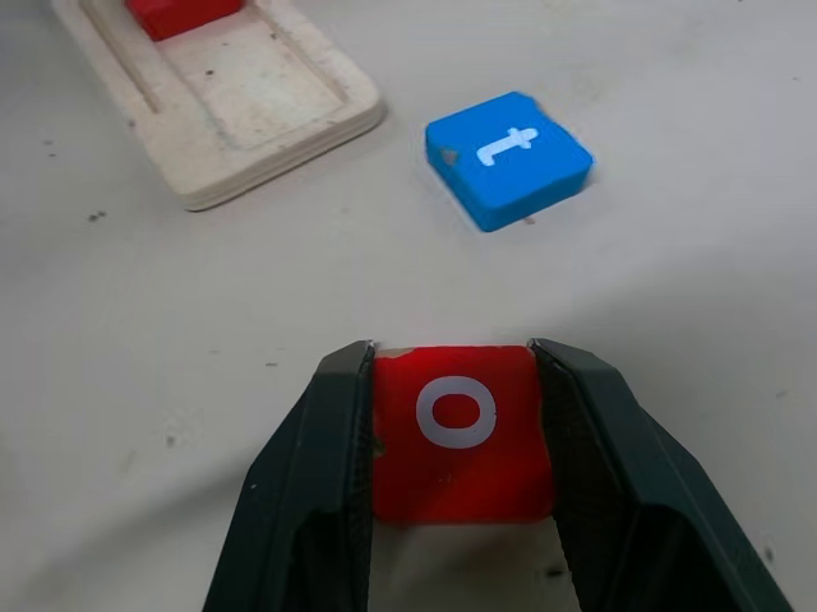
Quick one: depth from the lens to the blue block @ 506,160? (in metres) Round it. 0.12 m.
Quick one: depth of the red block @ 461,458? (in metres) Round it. 0.09 m.
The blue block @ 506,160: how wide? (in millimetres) 31 mm.
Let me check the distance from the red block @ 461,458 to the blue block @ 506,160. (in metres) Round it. 0.07 m.
